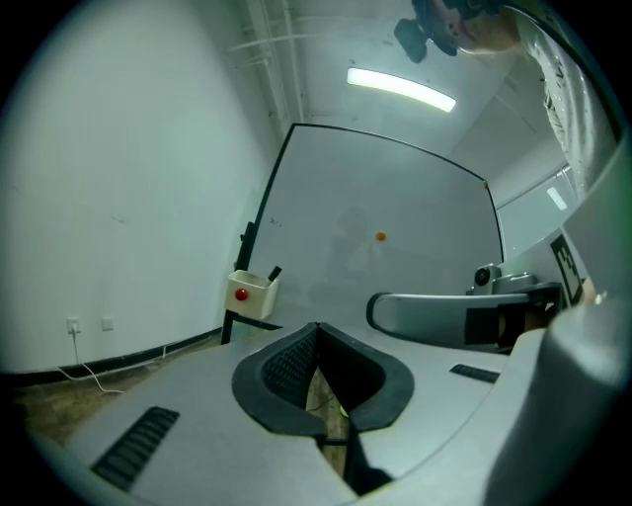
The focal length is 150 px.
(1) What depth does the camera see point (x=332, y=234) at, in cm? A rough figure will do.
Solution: 51 centimeters
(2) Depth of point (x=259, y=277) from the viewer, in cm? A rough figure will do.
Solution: 42 centimeters
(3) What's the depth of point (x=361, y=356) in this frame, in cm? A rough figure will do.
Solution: 7 centimeters
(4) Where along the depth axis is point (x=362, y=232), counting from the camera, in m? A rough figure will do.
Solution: 0.51 meters
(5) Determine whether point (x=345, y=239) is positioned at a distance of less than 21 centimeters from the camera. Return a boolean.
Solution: False
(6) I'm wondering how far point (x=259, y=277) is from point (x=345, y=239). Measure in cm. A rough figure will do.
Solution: 31 centimeters
